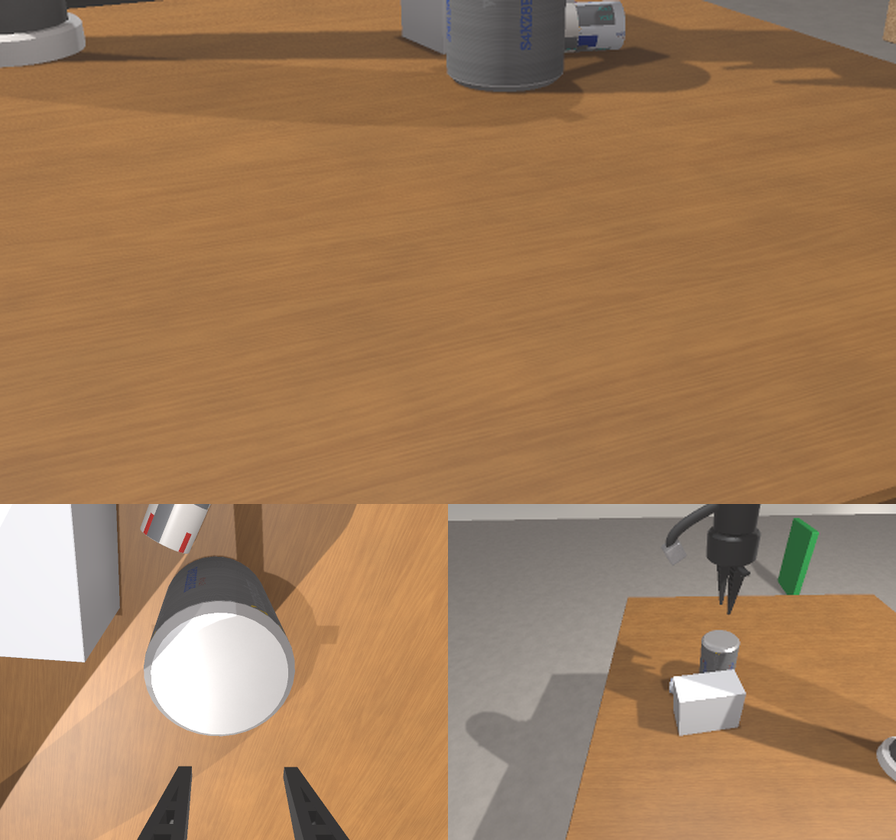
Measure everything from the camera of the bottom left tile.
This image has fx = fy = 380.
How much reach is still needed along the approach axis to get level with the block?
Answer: 7.8 cm.
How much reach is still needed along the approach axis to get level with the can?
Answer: 6.2 cm.
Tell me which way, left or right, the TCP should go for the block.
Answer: Left.
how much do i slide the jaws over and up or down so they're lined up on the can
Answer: Left: 0.7 cm / up: 1.8 cm.
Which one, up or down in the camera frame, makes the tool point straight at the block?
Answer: Up.
